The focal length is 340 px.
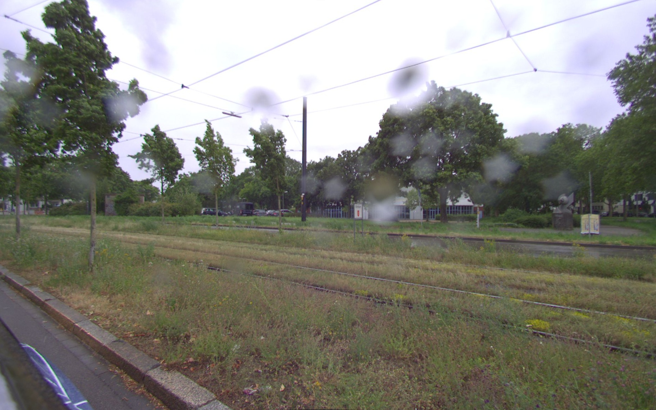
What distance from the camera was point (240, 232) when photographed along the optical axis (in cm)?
1821

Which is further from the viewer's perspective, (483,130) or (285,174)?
(483,130)

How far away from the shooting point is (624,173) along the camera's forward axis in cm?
2873

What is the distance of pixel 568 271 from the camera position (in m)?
8.07

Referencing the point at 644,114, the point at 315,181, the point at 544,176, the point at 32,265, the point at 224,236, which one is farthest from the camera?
the point at 315,181

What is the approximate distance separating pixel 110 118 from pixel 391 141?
25275 mm

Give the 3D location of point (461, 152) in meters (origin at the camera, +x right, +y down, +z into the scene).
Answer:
(11.25, -4.06, 27.63)

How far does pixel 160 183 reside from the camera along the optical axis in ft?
79.1

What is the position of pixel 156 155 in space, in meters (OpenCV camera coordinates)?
(-11.46, -3.24, 23.51)

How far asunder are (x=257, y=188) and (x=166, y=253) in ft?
227

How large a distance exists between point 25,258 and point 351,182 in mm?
43956

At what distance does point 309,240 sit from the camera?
14256mm

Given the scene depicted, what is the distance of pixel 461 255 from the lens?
10098 mm

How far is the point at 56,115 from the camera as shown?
7503 millimetres

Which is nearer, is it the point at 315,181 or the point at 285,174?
the point at 285,174

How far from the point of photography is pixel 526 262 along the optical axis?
8.75 metres

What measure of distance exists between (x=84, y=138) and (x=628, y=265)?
39.7 feet

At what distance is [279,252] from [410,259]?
4458 millimetres

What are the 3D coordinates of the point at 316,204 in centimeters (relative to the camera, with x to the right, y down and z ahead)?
(-92, 15, 5283)

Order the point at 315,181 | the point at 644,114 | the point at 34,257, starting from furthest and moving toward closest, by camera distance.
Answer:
the point at 315,181 > the point at 644,114 > the point at 34,257

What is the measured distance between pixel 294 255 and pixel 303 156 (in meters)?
20.9

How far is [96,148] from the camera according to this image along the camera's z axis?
7.24 metres
